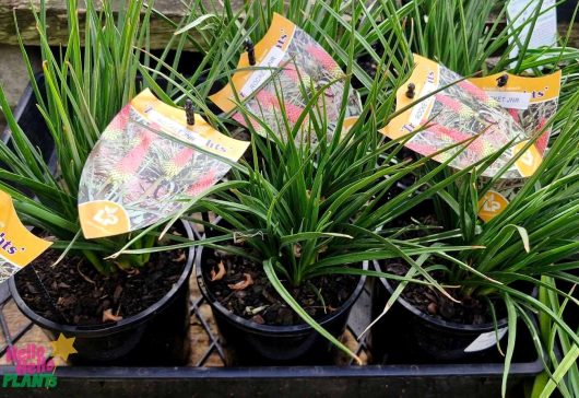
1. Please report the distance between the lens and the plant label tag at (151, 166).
63 centimetres
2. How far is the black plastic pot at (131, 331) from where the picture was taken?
70 centimetres
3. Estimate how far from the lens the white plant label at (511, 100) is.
73 centimetres
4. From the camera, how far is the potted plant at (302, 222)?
66 centimetres
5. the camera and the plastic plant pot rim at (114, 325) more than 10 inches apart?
Yes
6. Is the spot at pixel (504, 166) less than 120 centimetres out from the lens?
Yes
